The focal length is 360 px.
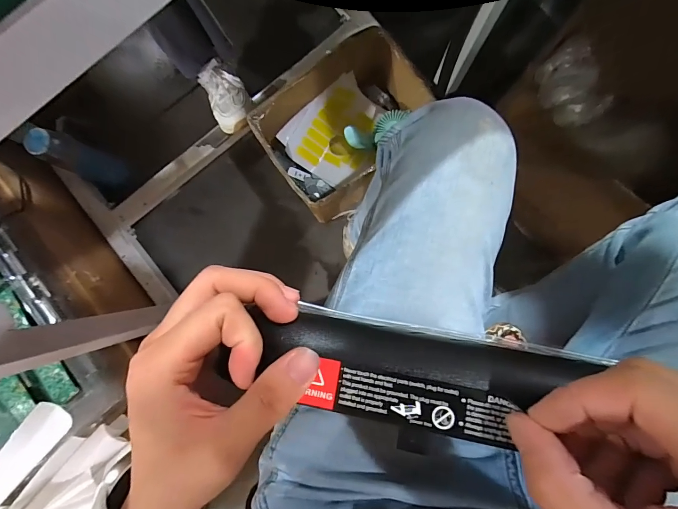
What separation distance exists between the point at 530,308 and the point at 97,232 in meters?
0.90

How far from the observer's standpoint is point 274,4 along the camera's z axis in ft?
3.06

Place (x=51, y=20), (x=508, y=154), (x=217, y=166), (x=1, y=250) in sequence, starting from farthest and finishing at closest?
(x=217, y=166) > (x=1, y=250) > (x=508, y=154) > (x=51, y=20)

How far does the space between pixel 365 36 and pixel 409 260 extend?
59.0cm

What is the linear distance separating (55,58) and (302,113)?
692mm

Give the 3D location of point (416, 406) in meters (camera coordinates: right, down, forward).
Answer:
(0.035, 0.070, 0.167)

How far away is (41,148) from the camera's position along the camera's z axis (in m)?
0.70

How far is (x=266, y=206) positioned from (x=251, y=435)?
80.8 cm

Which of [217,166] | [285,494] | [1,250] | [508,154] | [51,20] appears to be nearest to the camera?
[51,20]

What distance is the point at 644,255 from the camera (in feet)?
1.10

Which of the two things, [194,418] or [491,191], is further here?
[491,191]

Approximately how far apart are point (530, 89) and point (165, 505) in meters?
0.63

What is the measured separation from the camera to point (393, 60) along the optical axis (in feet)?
2.49

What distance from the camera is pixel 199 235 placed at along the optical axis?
3.180 feet

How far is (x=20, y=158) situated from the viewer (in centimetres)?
76.3

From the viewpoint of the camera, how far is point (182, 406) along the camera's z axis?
0.522 feet

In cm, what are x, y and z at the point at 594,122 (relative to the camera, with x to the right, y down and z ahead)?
(52.4, -26.9, 74.6)

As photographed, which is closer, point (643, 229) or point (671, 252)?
point (671, 252)

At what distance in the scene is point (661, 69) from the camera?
2.214 feet

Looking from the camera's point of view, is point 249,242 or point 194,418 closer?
point 194,418

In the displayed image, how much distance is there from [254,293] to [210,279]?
0.02 m

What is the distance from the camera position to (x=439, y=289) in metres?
0.30

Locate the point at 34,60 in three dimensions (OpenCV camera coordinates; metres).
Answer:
(-0.131, -0.083, 0.156)
